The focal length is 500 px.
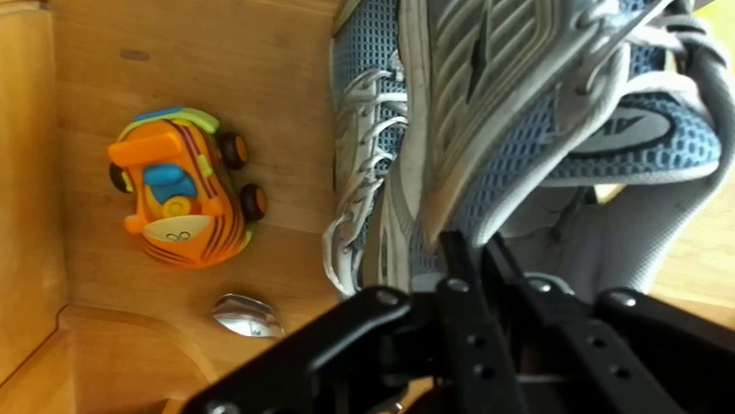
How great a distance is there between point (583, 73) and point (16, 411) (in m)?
0.456

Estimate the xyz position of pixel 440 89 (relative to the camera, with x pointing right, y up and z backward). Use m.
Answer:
(0.025, 0.041, -0.174)

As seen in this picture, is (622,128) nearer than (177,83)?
Yes

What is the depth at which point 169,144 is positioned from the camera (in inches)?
13.38

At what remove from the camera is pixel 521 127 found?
0.486ft

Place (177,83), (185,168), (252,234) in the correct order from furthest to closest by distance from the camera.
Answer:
(252,234), (177,83), (185,168)

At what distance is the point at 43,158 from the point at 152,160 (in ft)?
0.345

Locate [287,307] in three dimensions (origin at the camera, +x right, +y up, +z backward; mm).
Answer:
(-71, -89, -448)

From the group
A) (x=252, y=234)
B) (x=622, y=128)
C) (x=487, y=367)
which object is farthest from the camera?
(x=252, y=234)

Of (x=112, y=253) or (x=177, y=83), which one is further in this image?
(x=112, y=253)

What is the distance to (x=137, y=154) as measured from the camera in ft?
1.115

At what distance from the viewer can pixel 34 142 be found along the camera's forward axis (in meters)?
0.370

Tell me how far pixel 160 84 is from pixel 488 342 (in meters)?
0.356

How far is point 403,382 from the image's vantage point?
124 millimetres

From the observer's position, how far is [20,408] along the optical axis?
0.393 meters

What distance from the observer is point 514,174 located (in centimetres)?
15.0

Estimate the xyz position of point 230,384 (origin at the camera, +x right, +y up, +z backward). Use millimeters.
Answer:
(-25, -32, -91)

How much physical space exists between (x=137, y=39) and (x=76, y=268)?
0.674 ft

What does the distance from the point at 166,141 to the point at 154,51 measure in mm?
81

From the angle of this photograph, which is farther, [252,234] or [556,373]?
[252,234]

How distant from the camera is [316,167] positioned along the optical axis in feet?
1.321

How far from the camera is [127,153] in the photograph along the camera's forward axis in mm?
339

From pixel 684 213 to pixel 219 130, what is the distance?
0.321 meters
